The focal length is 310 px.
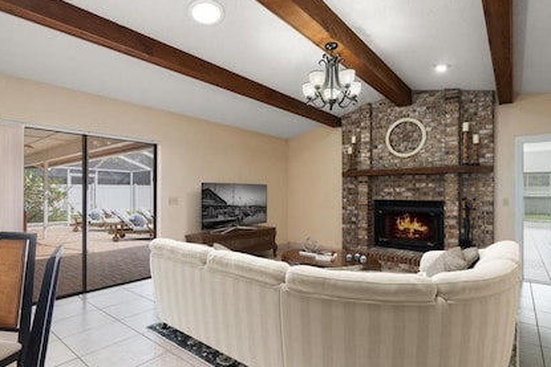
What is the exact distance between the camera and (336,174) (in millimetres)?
5938

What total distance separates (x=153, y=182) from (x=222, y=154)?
1326 millimetres

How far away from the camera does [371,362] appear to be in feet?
4.81

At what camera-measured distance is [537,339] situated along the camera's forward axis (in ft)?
7.88

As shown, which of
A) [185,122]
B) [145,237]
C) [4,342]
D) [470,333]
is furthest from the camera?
[145,237]

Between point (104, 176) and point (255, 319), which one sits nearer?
point (255, 319)

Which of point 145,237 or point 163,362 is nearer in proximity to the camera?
point 163,362

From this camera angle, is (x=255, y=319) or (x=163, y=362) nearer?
(x=255, y=319)

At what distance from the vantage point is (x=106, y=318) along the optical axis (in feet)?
9.77

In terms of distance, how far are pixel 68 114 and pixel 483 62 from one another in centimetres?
485

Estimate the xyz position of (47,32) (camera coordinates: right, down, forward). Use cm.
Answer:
(-199, -131, 283)

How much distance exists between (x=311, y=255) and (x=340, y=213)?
7.40 ft

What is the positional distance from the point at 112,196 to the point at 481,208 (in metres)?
8.17

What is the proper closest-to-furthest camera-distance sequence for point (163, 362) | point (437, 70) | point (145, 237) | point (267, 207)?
point (163, 362) < point (437, 70) < point (267, 207) < point (145, 237)

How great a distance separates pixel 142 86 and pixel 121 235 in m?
4.77

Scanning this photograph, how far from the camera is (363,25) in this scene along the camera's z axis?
2836 mm

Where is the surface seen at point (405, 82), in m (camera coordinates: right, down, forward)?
(1.93, -1.47, 4.47)

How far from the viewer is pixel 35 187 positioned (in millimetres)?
4305

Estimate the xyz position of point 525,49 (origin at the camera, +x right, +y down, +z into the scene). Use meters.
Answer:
(2.46, -1.31, 2.94)

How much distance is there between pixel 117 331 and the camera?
2.69 meters

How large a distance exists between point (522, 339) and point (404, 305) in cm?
192

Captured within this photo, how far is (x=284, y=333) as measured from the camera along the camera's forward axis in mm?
1672

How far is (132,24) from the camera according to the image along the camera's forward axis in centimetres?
278
